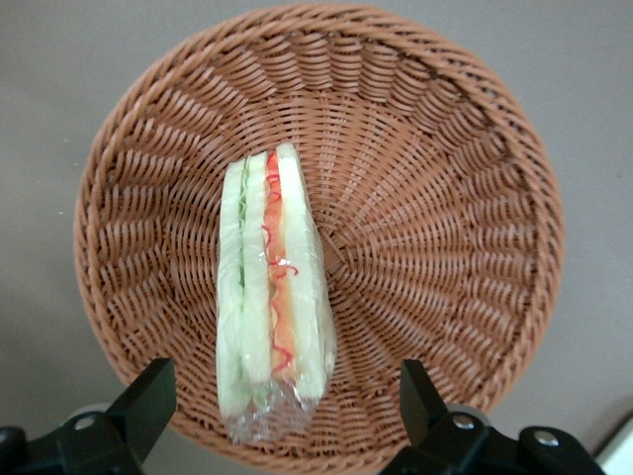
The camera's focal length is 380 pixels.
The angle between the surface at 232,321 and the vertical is 48 deg.
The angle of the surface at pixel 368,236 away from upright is 88 deg.
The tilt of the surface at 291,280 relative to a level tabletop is 41 deg.
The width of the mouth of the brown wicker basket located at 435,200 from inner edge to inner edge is 271 mm.
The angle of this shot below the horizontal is 78 deg.
